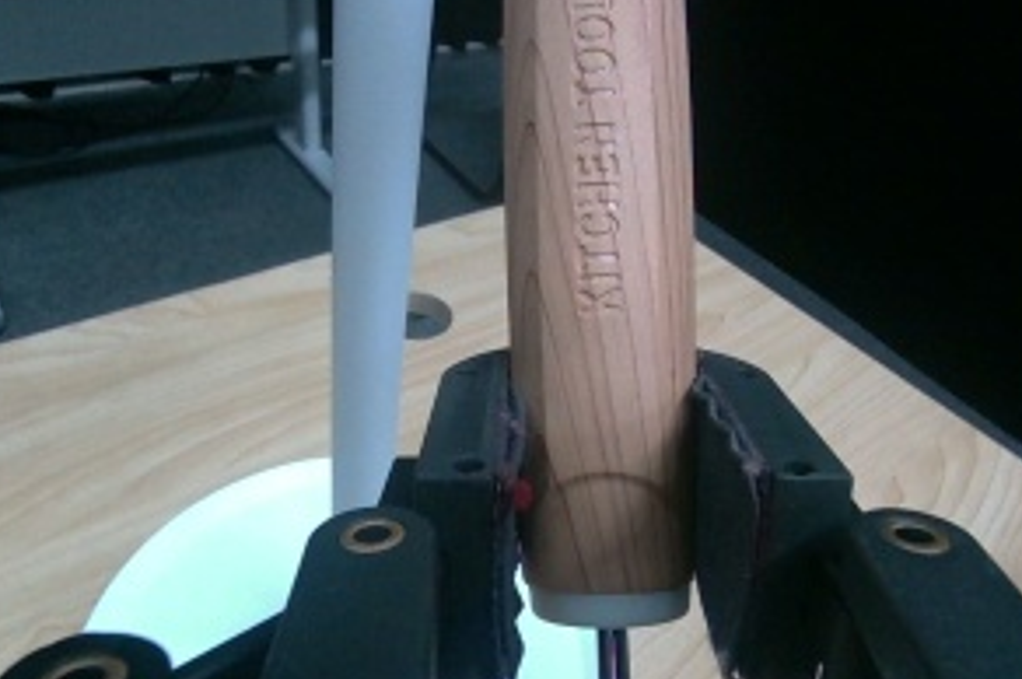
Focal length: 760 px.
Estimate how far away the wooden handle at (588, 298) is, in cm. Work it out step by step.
Physical size ~ 2.4 cm
Edges: (510, 300), (692, 296)
Size in the image = sqrt((692 - 510)**2 + (300 - 296)**2) = 182 px
Depth = focal length * physical size / size in the image = 760 * 2.4 / 182 = 10.0 cm
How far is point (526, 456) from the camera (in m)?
0.10
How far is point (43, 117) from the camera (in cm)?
174.2
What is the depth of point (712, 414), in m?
0.09
